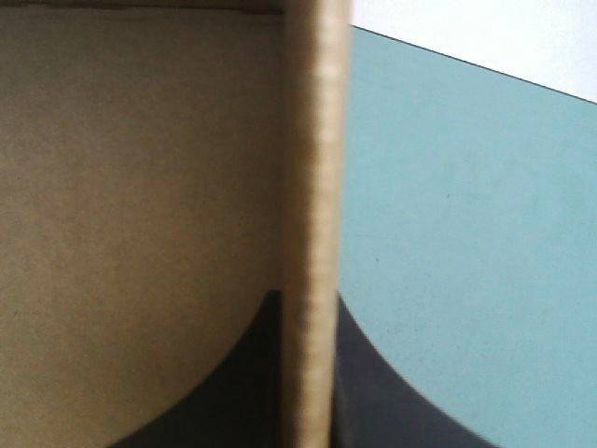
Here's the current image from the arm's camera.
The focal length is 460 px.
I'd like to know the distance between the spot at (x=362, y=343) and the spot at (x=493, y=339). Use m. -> 0.328 m.
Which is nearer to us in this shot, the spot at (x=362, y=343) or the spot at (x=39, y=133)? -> The spot at (x=362, y=343).
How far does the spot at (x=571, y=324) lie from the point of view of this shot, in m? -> 0.383 m.
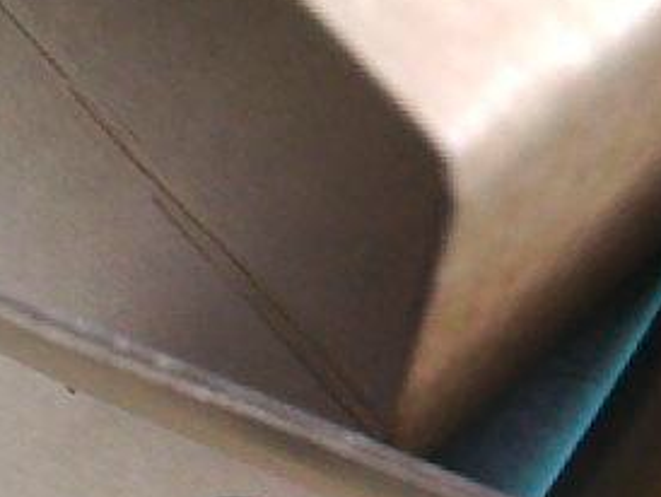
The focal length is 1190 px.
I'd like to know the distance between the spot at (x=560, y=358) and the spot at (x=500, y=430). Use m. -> 0.021 m.
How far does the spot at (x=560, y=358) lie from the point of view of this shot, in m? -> 0.258 m.
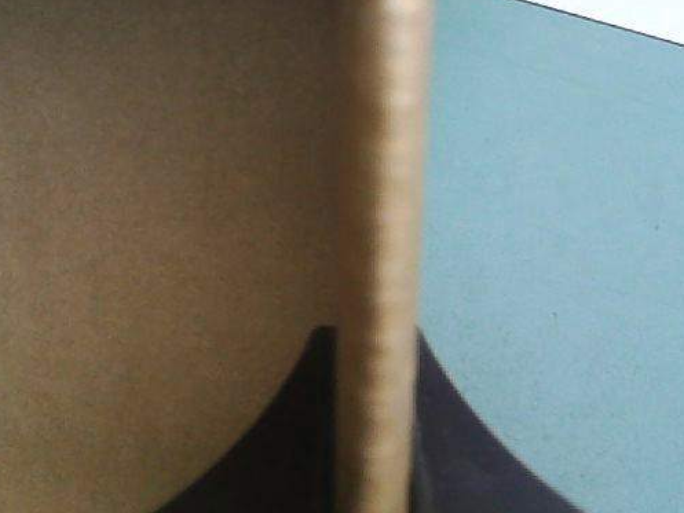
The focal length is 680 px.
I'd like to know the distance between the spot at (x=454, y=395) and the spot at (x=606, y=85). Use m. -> 0.415 m.
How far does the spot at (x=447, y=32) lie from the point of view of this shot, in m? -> 0.469 m.
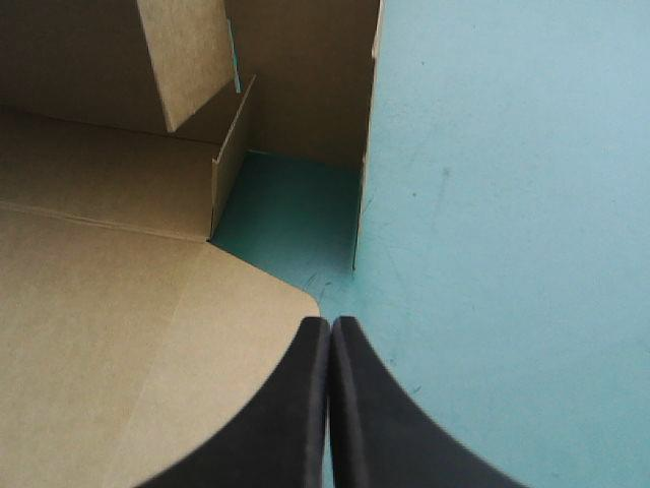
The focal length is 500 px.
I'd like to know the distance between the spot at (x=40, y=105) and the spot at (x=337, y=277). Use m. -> 0.290 m.
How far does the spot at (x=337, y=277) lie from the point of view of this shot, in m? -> 0.363 m.
